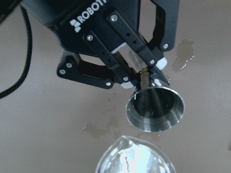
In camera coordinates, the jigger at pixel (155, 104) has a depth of 16 cm.
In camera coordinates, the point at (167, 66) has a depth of 32 cm.
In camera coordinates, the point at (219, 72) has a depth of 31 cm.
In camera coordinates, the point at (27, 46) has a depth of 35 cm.
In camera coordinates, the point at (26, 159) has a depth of 45 cm.
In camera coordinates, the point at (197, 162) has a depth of 37 cm.
